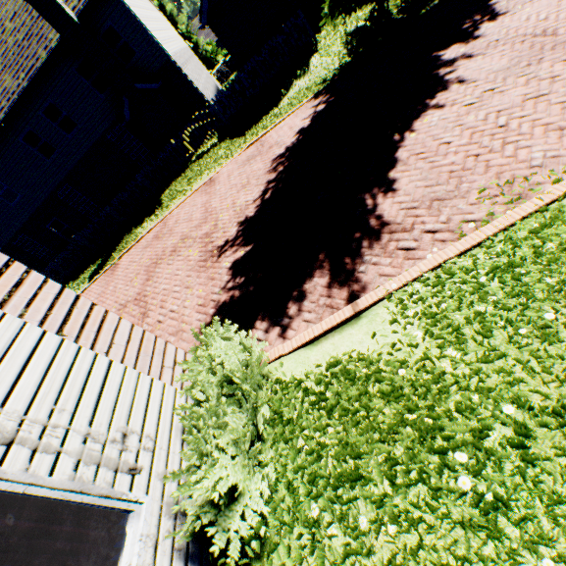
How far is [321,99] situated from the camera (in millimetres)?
10870

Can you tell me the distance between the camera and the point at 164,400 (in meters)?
3.55

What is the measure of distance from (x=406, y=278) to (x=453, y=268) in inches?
21.8

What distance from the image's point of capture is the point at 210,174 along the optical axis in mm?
13083

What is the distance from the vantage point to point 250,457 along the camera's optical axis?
320 cm

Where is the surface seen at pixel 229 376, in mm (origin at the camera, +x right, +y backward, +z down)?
(-665, -3899, 1156)

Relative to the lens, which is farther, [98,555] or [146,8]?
[146,8]

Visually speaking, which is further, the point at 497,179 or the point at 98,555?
the point at 497,179

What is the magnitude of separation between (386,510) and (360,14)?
1881 centimetres

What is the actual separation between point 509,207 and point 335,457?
369cm

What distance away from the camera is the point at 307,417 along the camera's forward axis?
10.6 feet

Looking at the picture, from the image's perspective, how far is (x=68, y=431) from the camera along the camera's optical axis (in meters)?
2.61

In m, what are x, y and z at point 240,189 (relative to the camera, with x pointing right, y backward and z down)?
(-1.30, -9.77, -2.89)

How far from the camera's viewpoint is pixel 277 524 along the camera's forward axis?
2.74 meters

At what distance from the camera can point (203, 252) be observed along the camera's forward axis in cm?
853

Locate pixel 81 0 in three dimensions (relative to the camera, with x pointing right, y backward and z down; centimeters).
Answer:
(-901, -1422, -1268)

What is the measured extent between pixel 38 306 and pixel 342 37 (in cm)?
1530

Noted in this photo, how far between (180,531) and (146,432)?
92 centimetres

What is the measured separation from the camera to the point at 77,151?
17.9 m

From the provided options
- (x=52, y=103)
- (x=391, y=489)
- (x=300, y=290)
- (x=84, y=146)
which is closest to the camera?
(x=391, y=489)

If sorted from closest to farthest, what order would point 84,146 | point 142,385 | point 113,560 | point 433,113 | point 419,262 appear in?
1. point 113,560
2. point 142,385
3. point 419,262
4. point 433,113
5. point 84,146

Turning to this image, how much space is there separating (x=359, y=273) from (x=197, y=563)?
3.78m
